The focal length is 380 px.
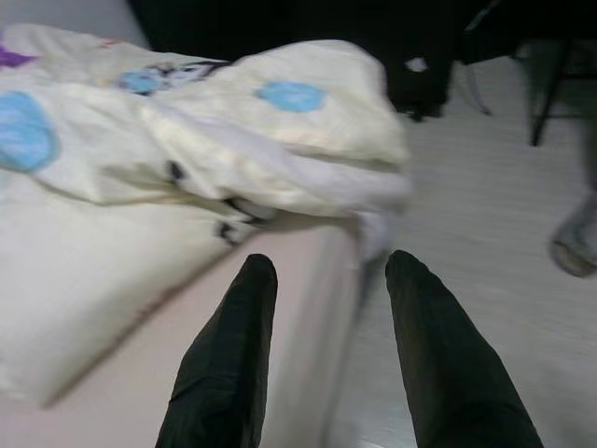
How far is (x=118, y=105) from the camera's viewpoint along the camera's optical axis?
36.9 centimetres

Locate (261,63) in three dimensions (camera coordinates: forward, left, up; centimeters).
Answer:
(52.2, 5.5, 22.0)

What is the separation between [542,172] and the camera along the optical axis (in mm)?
1003

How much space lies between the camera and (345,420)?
2.425 ft

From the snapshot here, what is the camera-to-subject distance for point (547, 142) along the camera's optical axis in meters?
1.06

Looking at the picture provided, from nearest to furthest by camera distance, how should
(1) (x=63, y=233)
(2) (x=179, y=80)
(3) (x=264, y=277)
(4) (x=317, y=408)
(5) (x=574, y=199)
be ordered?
(3) (x=264, y=277)
(1) (x=63, y=233)
(4) (x=317, y=408)
(2) (x=179, y=80)
(5) (x=574, y=199)

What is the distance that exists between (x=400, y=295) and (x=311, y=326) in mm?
312

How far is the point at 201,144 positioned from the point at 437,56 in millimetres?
872

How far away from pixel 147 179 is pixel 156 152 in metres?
0.03

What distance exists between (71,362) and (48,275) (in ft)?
0.24

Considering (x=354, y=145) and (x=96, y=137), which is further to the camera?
(x=354, y=145)

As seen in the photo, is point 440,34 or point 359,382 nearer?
point 359,382

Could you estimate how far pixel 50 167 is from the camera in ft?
1.14

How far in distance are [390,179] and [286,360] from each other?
9.47 inches

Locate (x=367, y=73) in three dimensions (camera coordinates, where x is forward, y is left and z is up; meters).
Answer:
(0.504, -0.088, 0.199)

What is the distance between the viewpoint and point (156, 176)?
0.35m

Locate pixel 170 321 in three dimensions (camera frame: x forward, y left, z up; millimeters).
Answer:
(389, 134, -100)

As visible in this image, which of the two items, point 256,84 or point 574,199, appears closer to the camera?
point 256,84

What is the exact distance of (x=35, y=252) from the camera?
1.064 ft

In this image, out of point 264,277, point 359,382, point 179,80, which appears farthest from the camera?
point 359,382

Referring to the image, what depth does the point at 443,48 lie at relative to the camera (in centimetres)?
98.7

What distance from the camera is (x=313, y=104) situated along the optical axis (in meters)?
0.46
